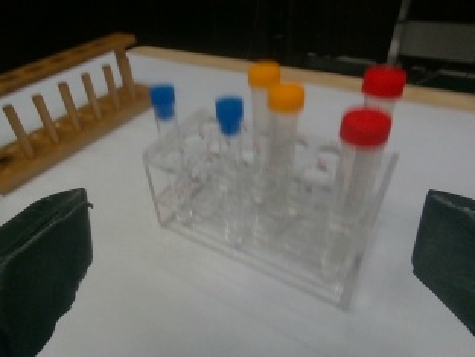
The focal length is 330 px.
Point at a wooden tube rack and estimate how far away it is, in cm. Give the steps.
Location: (5, 167)
Edges: (27, 64), (62, 159)
Size in pixels = √((62 − 27)² + (159 − 64)²) = 101 px
Actual size ≈ 11.0 cm
Distance from the camera = focal length × actual size / size in pixels = 330 × 11.0 / 101 = 35.9 cm
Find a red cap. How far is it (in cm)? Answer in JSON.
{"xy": [384, 78], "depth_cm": 17.4}
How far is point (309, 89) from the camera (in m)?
0.462
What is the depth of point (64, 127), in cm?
39.6
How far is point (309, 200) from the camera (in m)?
0.189
